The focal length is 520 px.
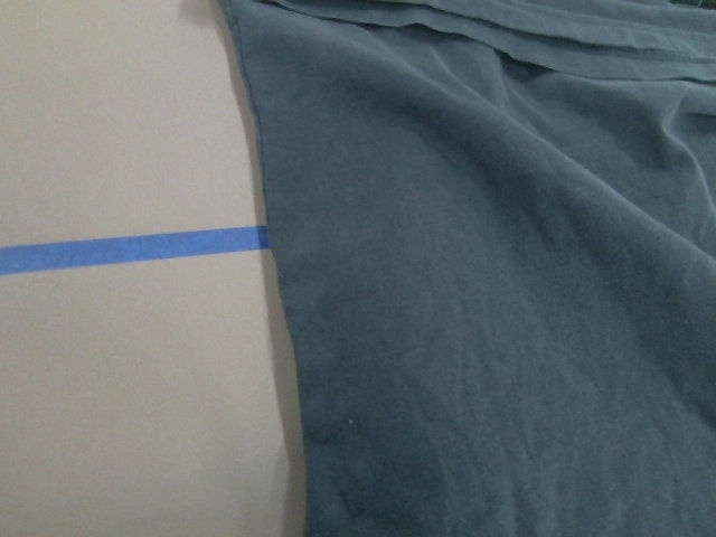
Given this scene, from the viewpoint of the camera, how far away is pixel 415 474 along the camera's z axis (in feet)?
0.584

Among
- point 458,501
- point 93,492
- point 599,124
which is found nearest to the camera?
point 93,492

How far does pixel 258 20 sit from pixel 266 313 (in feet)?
0.425

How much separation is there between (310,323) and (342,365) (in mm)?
19

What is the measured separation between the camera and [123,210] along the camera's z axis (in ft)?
0.625

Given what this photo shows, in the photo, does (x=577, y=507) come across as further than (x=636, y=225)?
No

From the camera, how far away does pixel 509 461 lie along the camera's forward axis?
0.622ft

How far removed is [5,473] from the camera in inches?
5.96

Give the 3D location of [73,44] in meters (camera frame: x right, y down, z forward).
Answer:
(-0.116, -0.093, 0.211)

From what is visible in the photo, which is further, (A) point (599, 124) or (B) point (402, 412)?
(A) point (599, 124)

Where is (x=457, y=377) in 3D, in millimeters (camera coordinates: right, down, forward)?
(37, 40, 195)

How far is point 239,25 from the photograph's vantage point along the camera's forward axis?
0.225 metres

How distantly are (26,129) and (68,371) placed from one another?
9.4 cm

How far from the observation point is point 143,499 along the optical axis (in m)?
0.158

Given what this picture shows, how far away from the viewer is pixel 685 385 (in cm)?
22.4

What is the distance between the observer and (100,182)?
0.631 ft

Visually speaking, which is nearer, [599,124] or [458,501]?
[458,501]

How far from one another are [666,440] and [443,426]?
0.099m

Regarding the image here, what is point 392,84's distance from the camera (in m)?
0.239

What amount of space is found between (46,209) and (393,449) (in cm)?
14.8

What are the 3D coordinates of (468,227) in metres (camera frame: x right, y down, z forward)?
(0.047, -0.019, 0.225)

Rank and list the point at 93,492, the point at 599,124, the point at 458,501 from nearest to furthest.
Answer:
1. the point at 93,492
2. the point at 458,501
3. the point at 599,124

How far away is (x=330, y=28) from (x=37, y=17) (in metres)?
0.121
